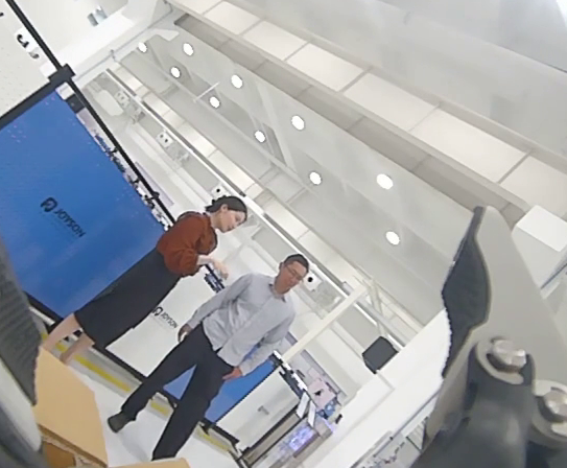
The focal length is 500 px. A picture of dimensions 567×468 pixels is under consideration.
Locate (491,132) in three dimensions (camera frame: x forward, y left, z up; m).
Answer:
(8.255, -3.311, 1.637)

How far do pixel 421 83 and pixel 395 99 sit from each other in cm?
54.2

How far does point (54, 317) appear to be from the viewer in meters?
3.295

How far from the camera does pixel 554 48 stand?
727.4cm

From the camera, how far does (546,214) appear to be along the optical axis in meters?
7.692

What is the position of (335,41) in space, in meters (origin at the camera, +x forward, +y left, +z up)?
(9.168, -0.987, 3.581)

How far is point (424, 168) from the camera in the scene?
8.696 m

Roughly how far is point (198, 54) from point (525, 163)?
620.8 cm

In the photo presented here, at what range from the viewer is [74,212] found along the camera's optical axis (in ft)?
9.629

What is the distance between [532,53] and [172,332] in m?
6.632

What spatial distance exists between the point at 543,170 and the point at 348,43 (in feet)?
12.708

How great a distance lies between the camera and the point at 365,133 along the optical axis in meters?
8.953

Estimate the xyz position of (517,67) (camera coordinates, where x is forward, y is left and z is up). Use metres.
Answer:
(7.535, -3.447, 2.462)

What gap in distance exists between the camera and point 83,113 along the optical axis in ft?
8.589

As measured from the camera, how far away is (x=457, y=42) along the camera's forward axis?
25.630ft

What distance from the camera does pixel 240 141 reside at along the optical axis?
32.528ft
